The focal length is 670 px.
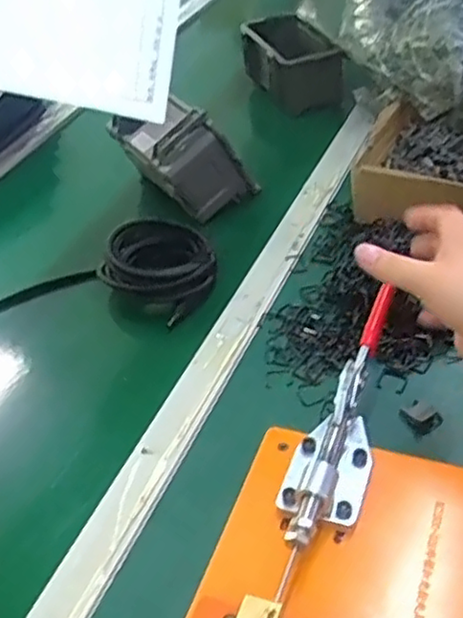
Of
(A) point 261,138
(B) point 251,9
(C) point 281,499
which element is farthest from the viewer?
(B) point 251,9

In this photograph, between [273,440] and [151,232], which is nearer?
[273,440]

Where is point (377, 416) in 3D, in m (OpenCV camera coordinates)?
(0.122, 0.090, 0.550)

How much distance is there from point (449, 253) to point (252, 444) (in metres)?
0.23

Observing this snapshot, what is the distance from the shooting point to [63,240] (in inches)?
42.91

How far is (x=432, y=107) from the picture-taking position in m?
0.79

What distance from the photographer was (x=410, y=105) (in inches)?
31.73

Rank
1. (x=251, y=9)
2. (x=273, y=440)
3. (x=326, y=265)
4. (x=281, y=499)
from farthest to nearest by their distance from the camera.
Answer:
1. (x=251, y=9)
2. (x=326, y=265)
3. (x=273, y=440)
4. (x=281, y=499)

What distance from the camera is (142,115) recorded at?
0.40 meters

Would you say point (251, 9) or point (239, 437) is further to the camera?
point (251, 9)

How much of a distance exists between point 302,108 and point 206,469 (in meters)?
0.61

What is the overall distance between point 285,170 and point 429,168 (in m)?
0.34

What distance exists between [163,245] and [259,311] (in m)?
0.14

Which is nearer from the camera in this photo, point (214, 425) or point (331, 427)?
point (331, 427)

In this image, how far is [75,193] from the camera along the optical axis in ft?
3.51

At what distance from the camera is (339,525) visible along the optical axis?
0.39m

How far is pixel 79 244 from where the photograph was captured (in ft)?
3.62

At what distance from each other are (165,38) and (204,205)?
39.9 centimetres

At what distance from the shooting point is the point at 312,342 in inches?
24.45

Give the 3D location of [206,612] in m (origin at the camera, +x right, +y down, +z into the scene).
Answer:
(-0.013, 0.158, 0.341)

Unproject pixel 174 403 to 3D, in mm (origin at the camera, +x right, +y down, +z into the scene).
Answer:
(-48, 82, 585)

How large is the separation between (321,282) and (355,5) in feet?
1.37

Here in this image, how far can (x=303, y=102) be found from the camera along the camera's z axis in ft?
3.17
